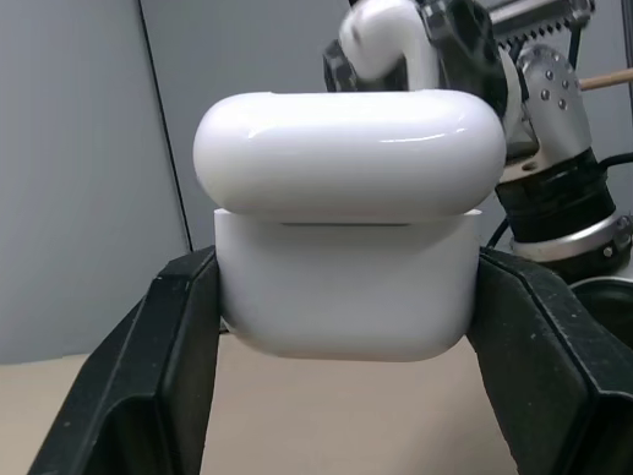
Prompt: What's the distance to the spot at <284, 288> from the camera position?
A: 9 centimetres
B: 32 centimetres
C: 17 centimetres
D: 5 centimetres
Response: A

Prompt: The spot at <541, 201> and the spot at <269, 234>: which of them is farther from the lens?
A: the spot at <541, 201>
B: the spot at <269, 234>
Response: A

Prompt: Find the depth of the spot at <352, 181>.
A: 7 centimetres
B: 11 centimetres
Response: A

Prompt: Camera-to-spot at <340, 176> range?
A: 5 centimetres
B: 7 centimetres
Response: B

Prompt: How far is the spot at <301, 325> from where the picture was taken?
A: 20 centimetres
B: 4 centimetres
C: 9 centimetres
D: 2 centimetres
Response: C

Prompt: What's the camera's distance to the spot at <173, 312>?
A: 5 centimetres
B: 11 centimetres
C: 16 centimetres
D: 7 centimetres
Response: D

